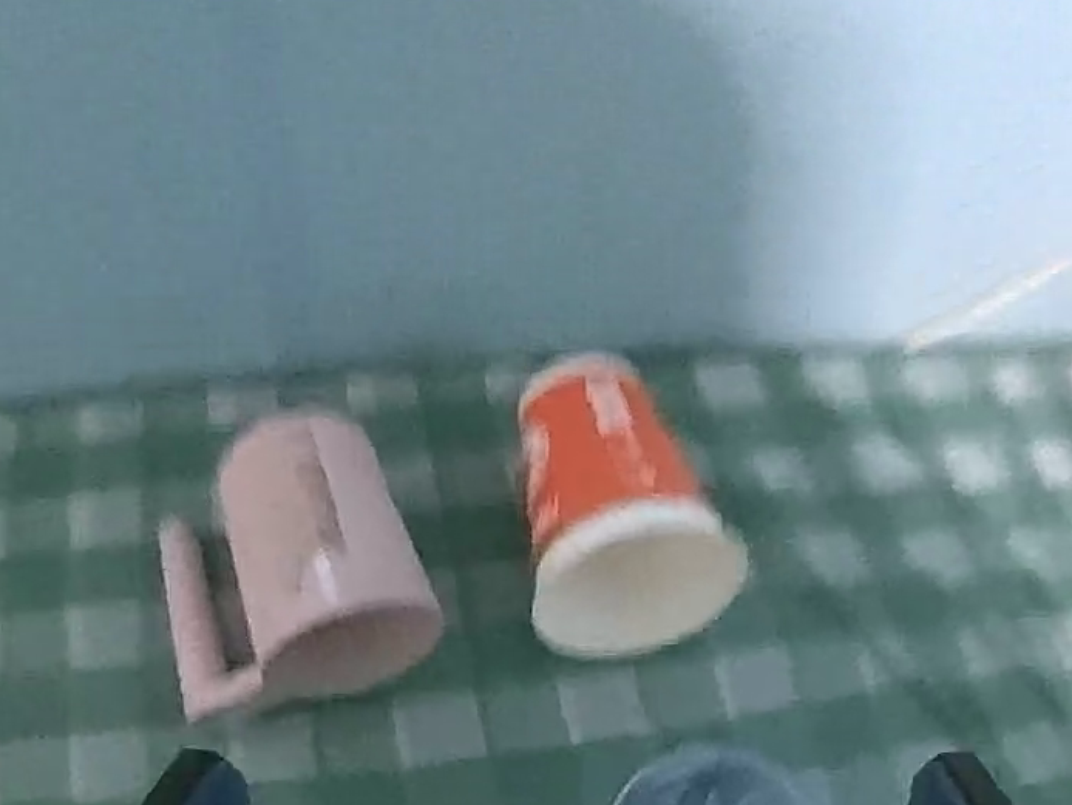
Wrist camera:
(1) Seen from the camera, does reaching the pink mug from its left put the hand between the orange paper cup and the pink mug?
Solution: No
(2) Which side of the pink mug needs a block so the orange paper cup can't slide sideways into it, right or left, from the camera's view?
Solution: Right
